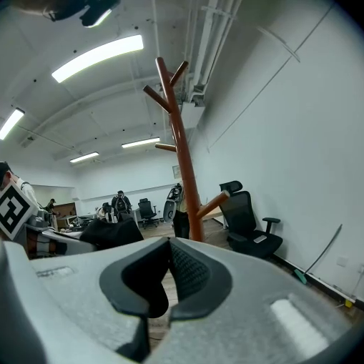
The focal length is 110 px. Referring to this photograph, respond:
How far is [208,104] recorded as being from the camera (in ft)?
7.420

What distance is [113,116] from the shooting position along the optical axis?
92.24 inches

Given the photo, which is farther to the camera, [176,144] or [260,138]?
[260,138]

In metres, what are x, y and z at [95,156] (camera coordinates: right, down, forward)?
(-3.697, -1.106, 3.746)

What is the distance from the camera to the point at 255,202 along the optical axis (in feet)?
5.002

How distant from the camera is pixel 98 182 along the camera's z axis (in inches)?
156.85

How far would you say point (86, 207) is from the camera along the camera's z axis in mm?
3838

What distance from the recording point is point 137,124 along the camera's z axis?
296.0cm

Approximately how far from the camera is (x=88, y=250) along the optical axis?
124 mm

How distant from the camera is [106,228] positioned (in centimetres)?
16.3

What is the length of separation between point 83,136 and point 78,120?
0.832 m

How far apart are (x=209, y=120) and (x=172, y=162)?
99.29 inches

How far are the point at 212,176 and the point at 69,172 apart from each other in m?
6.066

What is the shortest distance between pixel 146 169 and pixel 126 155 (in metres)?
1.105

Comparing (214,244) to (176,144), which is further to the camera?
(214,244)

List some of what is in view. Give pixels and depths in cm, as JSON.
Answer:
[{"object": "rack", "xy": [179, 161], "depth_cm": 25.3}]

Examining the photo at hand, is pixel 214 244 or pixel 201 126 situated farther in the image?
pixel 201 126

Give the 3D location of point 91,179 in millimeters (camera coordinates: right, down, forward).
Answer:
(-4067, -109, 3939)
